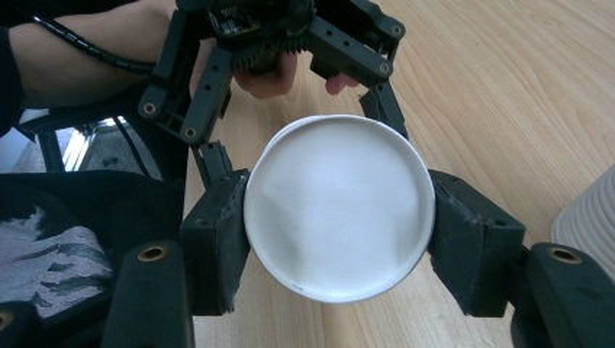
> Tell me how wide the paper cup at (x=340, y=200) is.
[A] 0.053 meters
[B] 0.089 meters
[A]
